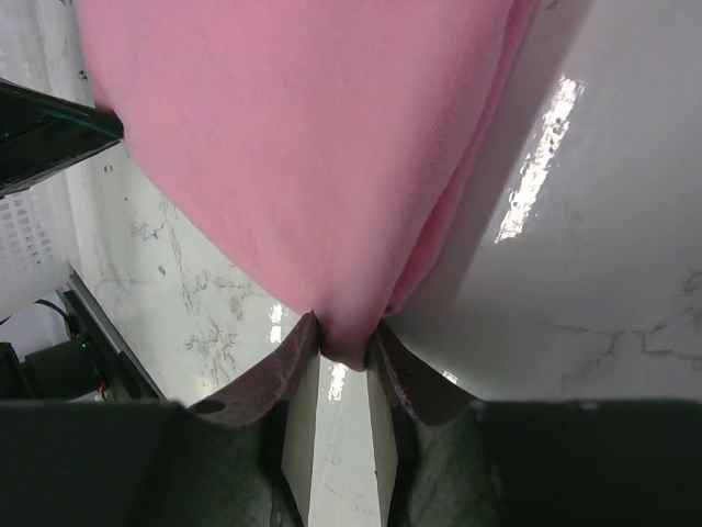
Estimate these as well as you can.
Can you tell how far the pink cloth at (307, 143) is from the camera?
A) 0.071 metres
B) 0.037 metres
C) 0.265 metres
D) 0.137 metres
D
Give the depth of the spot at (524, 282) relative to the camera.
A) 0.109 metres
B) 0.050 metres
A
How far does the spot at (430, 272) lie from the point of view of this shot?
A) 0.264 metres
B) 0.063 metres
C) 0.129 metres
C
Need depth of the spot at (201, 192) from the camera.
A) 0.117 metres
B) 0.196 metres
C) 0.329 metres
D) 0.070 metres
B
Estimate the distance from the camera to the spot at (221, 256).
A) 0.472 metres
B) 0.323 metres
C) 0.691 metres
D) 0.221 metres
D
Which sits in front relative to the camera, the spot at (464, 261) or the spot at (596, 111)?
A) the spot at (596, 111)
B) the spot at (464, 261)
A
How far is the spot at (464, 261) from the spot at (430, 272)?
0.013 metres.
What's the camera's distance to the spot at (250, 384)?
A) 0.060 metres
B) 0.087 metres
B
